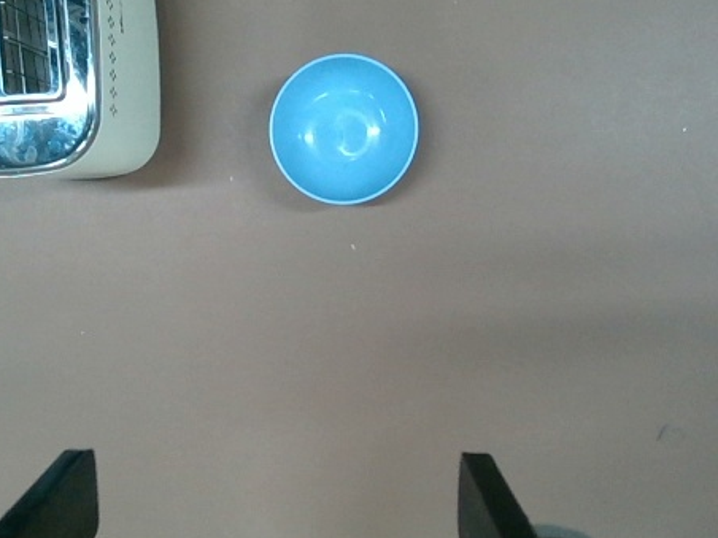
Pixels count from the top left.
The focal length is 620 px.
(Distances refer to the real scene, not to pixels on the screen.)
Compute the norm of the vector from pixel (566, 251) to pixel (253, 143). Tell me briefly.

The 3D distance between pixel (566, 251) and pixel (253, 143) comes to 32.9 centimetres.

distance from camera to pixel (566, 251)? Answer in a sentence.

As far as I can tell, pixel (566, 251) is 62.5 centimetres from the camera.

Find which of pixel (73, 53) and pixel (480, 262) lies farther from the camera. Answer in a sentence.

Of pixel (73, 53) and pixel (480, 262), the camera is farther from pixel (480, 262).

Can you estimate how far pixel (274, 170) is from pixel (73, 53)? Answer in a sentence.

A string stretched from pixel (73, 53) to pixel (274, 170) would measure 22.5 centimetres.

